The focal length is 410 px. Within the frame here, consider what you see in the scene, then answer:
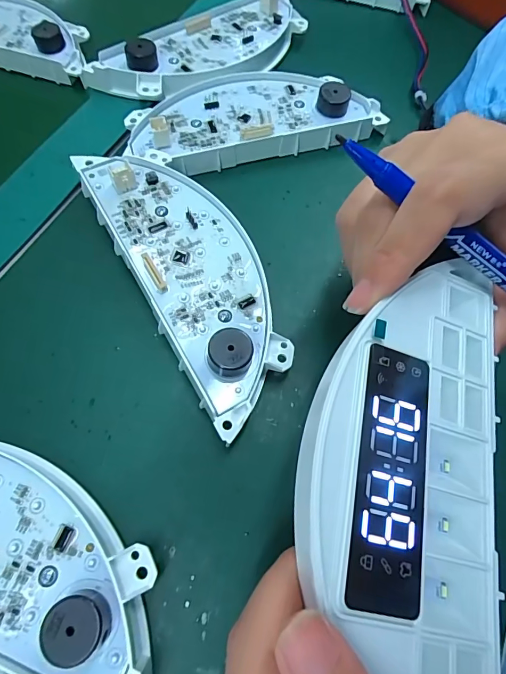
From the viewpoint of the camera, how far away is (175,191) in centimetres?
23.1

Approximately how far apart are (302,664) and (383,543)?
0.04m

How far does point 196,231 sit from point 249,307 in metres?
0.05

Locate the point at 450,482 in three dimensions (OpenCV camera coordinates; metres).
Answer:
(0.066, 0.049, 0.136)

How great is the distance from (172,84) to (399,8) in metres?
0.22

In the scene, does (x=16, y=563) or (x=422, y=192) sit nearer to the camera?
(x=422, y=192)

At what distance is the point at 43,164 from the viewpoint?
258mm

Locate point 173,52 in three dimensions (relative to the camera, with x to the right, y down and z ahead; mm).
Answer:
(-58, -205, 293)

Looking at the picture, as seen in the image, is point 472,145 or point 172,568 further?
point 172,568

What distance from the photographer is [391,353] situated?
0.432 feet

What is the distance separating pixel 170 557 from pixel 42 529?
0.05 meters

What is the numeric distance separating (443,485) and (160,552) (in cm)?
11.9

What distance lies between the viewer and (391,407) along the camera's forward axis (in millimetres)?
125

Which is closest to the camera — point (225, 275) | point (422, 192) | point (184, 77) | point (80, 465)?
point (422, 192)

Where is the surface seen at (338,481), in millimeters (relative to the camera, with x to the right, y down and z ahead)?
(24, 41, 116)

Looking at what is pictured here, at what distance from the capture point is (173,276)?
0.21 meters

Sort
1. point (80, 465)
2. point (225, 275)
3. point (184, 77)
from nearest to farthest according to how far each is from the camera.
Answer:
point (80, 465)
point (225, 275)
point (184, 77)

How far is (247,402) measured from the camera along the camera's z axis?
0.19 meters

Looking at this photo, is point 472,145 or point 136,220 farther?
point 136,220

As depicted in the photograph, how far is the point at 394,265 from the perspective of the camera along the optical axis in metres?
0.14

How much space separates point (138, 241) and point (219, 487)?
13.3 centimetres

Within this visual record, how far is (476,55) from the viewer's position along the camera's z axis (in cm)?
22.2

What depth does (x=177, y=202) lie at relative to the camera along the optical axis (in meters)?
0.23
